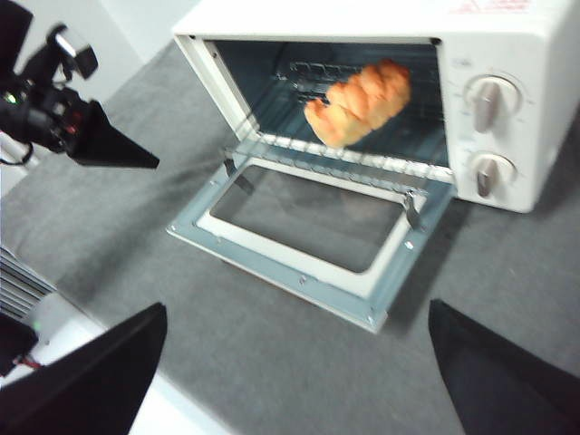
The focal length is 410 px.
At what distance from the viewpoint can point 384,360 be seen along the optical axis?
35.4 cm

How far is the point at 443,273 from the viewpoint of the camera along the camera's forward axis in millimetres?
383

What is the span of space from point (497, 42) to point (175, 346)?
1.306ft

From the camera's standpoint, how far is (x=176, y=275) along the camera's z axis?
0.500 metres

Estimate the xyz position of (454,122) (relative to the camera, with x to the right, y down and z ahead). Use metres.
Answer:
(0.122, -0.073, 0.320)

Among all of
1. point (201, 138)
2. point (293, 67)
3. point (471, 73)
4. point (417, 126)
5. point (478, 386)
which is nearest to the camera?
point (478, 386)

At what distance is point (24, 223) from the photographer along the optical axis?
2.247 feet

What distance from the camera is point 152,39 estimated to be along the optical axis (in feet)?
4.671

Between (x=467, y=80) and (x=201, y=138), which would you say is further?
(x=201, y=138)

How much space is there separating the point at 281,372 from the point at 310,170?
22.6cm

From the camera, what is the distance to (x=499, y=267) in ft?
1.203

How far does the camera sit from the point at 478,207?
410mm

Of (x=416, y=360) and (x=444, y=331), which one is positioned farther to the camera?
(x=416, y=360)

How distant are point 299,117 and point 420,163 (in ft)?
0.709

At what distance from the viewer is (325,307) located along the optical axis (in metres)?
0.365

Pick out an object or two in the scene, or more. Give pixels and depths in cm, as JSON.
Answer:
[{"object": "bread", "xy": [360, 101], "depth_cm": 38.8}, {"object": "grey bench", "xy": [273, 344], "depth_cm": 40.0}]

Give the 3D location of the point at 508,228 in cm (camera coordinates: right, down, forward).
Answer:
(19.8, 1.2, 38.5)

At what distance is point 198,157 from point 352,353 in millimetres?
393
